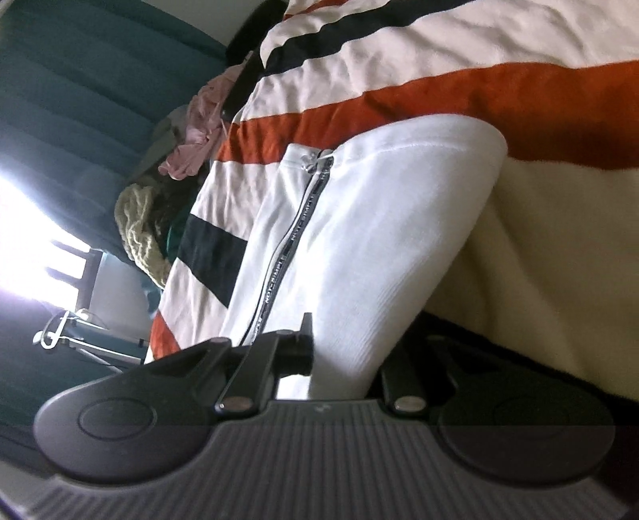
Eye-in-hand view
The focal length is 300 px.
Comparing point x=182, y=106 and point x=422, y=56, the more distant object is point x=182, y=106.
The depth offset of the striped bedspread at x=439, y=80 relative to point x=467, y=214 is 10.8 cm.
Point x=179, y=198 has a depth from the camera of 111.1 cm.
From the lens, point x=188, y=149 is about 107.9 cm away.
The difference in camera distance, point x=240, y=207 minus point x=467, y=111, is 24.6 cm.
In the real scene, point x=467, y=111 and the striped bedspread at x=439, y=80 are separated by 5.0 cm, point to point.
